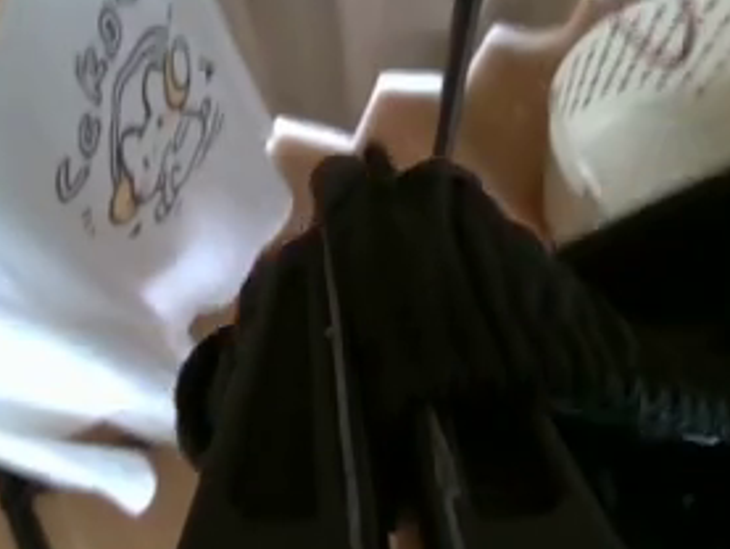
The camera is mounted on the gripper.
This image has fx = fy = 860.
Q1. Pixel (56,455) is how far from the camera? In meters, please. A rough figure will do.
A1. 0.53 m

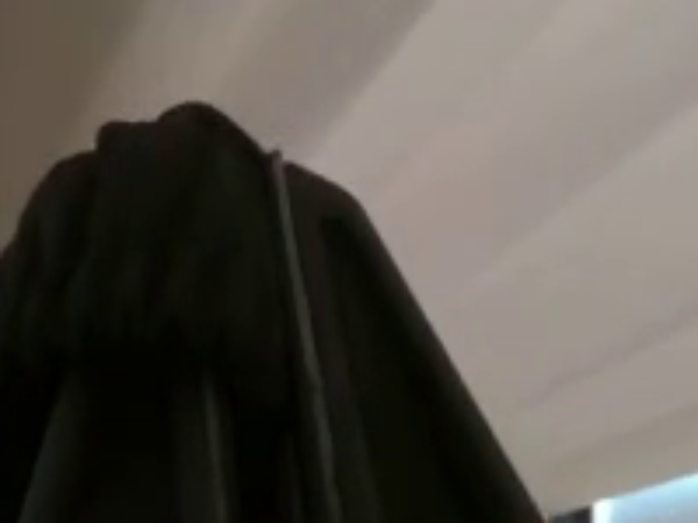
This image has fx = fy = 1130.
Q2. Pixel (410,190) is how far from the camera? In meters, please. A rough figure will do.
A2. 0.92 m

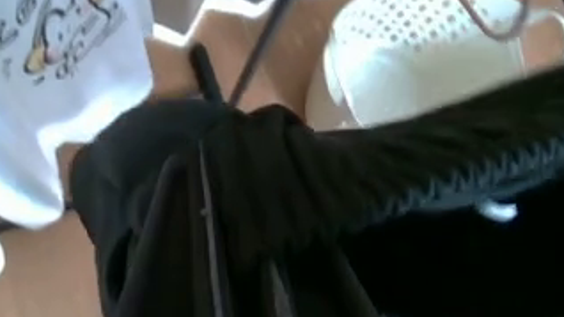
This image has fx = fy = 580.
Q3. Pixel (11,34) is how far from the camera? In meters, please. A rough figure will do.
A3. 0.50 m

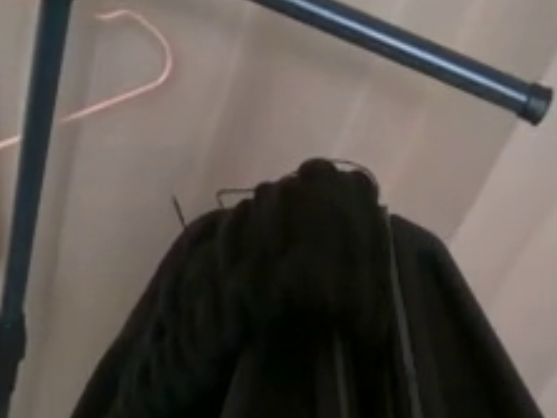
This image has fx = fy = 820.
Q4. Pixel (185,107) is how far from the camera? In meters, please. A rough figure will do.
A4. 0.83 m

